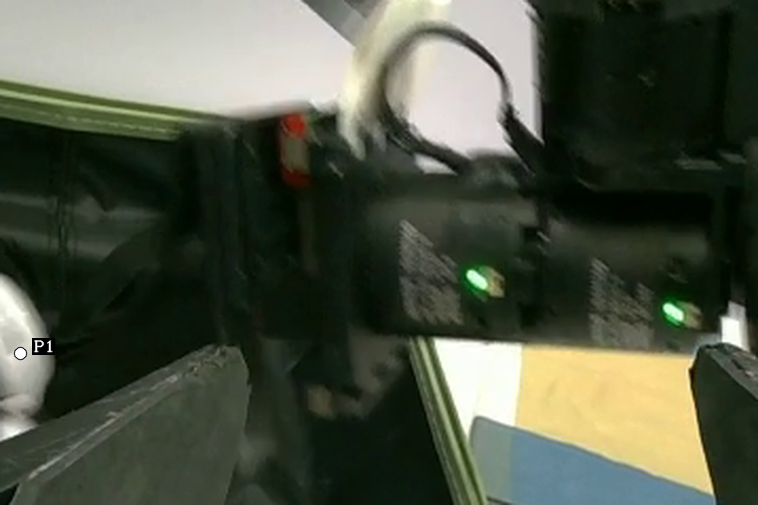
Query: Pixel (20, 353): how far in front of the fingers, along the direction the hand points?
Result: ~12.1 cm
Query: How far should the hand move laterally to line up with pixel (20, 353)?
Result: 20.8 cm to the left
